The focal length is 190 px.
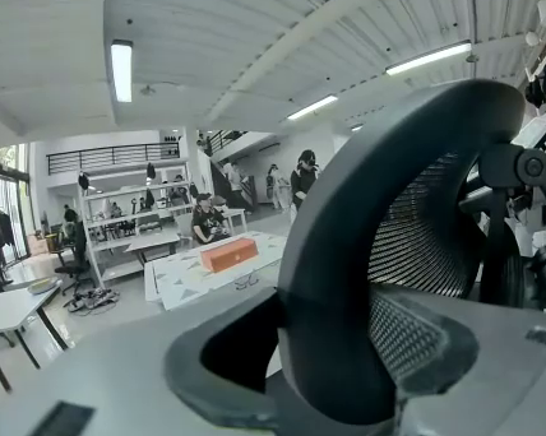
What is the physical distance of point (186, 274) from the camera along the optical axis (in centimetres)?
93.1

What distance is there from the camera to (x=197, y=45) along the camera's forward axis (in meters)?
1.69

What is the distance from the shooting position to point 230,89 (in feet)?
8.92

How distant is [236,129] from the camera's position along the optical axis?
4321 mm

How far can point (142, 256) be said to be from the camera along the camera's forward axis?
8.824 feet

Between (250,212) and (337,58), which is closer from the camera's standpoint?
(337,58)

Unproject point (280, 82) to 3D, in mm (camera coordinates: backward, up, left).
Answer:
(-2802, 2296, -30)

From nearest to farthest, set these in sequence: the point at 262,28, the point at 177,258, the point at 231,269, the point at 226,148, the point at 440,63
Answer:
the point at 231,269
the point at 177,258
the point at 262,28
the point at 440,63
the point at 226,148

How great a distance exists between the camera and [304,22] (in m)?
1.39

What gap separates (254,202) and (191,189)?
2.72 m

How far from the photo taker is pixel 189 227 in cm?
308.7

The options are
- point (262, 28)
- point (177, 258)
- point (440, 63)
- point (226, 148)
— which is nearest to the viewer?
point (177, 258)

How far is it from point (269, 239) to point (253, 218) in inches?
185.53

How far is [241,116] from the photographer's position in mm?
4211

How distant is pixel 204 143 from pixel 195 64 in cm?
400.7

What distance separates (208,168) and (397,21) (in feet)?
18.69

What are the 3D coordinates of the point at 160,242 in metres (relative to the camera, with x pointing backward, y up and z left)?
(-2.469, -0.349, 1.473)

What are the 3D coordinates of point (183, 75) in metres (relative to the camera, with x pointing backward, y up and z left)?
(-2.276, 1.944, 1.393)

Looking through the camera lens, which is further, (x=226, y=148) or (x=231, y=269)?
(x=226, y=148)

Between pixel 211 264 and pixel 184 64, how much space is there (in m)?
2.61

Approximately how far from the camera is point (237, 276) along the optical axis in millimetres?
853

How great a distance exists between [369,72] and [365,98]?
1.27 m

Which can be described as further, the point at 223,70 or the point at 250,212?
the point at 250,212
